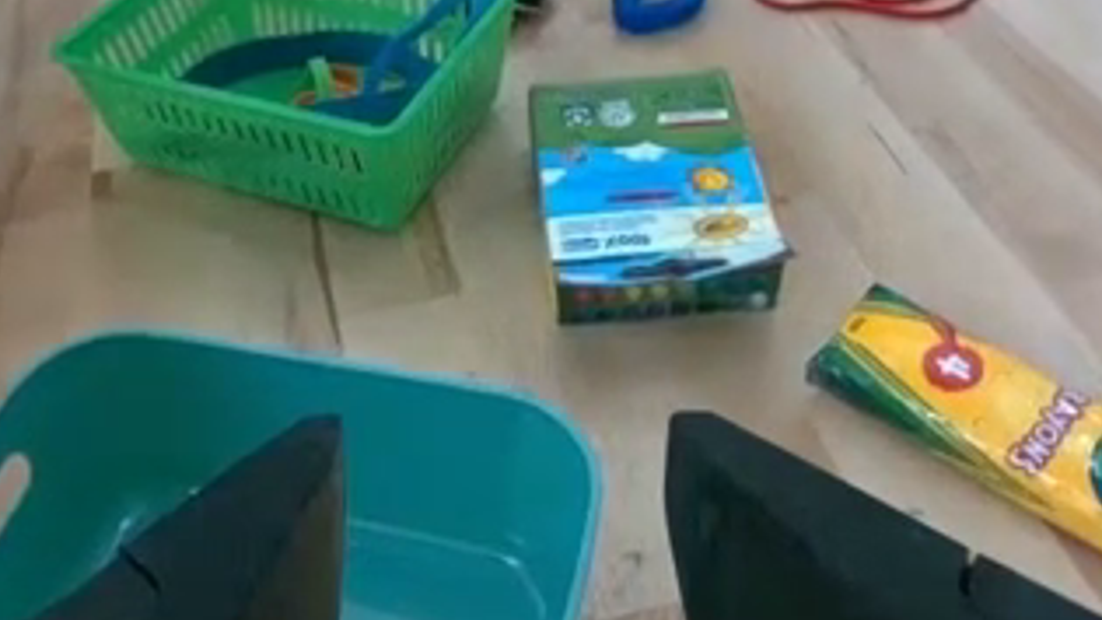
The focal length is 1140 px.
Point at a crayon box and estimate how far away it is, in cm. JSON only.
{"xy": [666, 246], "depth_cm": 35.1}
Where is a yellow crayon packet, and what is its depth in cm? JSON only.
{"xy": [1079, 460], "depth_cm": 28.7}
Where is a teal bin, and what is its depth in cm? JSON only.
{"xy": [138, 408], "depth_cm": 31.0}
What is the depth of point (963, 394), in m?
0.303
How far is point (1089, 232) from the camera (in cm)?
37.0
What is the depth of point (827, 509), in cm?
8.3
